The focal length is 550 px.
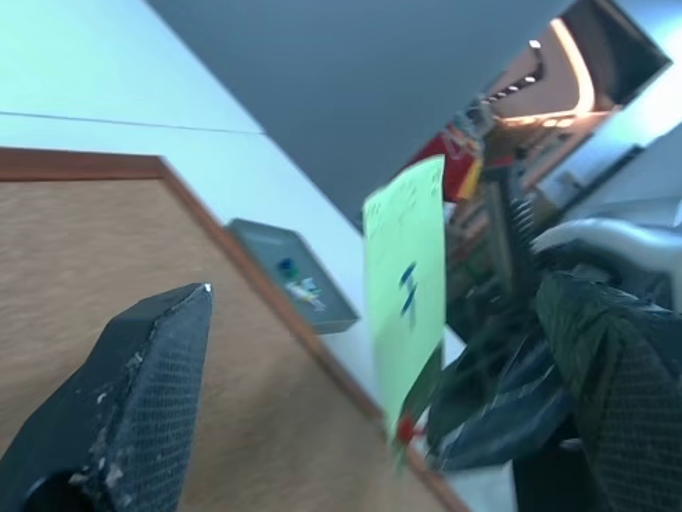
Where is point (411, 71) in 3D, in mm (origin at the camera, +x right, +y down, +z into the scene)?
(110, -291, 857)

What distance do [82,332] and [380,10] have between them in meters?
0.770

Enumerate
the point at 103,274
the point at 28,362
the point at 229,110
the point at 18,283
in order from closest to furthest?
the point at 28,362 → the point at 18,283 → the point at 103,274 → the point at 229,110

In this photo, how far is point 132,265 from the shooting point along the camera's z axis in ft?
0.827

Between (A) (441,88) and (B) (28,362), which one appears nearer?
(B) (28,362)

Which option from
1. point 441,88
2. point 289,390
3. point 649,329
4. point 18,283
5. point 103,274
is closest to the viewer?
point 649,329

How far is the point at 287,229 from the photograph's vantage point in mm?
485

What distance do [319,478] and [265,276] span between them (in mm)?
135

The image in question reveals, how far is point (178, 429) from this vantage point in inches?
3.19

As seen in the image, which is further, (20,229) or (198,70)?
(198,70)

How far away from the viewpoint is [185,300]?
9.1 cm

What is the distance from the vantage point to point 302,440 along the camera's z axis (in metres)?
0.253

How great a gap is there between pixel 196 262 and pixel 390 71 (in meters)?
0.651

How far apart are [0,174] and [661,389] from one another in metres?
0.247

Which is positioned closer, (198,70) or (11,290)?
(11,290)

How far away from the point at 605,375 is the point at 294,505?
6.70 inches

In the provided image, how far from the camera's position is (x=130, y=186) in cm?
30.7

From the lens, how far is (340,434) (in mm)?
282

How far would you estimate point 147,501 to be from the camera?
67 millimetres

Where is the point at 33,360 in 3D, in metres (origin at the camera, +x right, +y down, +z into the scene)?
(-0.099, 0.034, 0.174)

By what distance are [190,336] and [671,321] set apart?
0.242 feet

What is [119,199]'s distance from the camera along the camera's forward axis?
28.7cm

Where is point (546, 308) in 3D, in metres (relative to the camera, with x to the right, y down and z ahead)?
(0.040, 0.010, 0.107)
